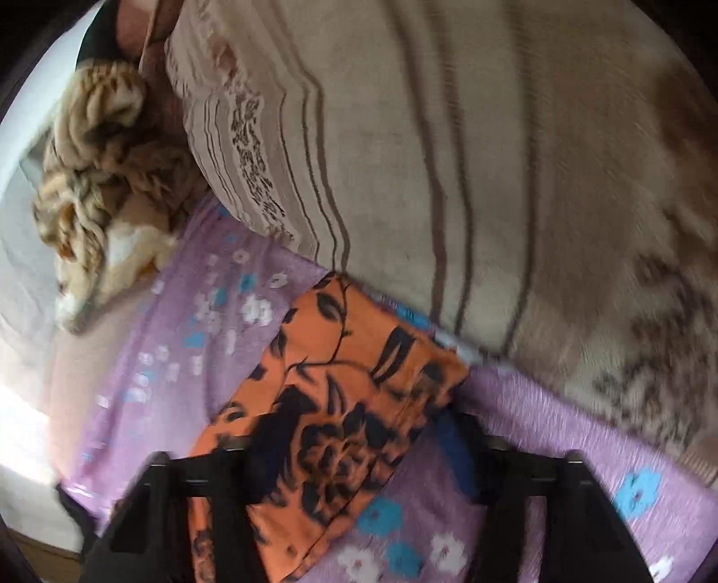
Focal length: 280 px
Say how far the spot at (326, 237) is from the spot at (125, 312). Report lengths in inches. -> 15.9 inches
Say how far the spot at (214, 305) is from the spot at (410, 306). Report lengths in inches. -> 9.4 inches
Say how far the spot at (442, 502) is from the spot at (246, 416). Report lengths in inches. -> 5.1 inches
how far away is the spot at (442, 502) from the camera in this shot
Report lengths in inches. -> 4.2 inches
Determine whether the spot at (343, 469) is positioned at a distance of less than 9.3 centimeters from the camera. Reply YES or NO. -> NO
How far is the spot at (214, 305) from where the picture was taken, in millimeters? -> 289 millimeters
